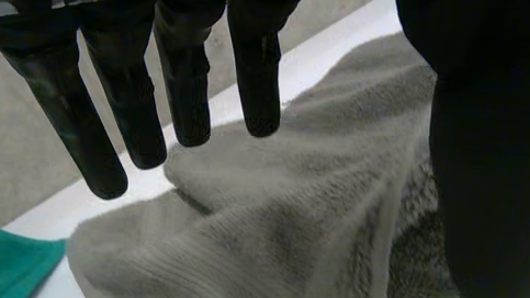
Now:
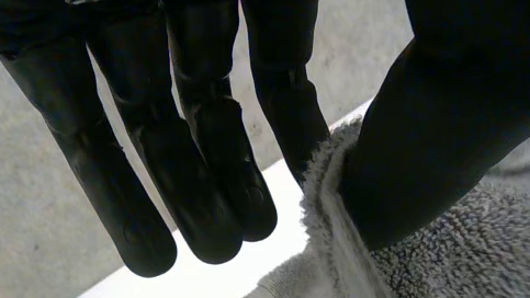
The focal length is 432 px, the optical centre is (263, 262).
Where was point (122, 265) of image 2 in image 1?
[75, 184]
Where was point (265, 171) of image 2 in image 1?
[225, 91]
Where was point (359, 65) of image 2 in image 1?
out of view
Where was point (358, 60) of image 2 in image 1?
out of view
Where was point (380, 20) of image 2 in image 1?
out of view
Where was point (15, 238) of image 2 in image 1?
out of view
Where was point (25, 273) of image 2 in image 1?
out of view
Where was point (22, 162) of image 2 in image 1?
out of view
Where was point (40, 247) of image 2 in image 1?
out of view
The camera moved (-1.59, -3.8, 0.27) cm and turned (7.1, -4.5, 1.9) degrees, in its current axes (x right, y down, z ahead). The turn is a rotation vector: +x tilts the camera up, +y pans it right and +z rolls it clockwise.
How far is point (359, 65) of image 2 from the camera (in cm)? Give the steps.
Match in image 1: out of view, so can't triangulate
Depth by eye ≈ 86.7 cm
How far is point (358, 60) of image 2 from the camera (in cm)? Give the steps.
Match in image 1: out of view, so can't triangulate
Depth by eye ≈ 86.4 cm
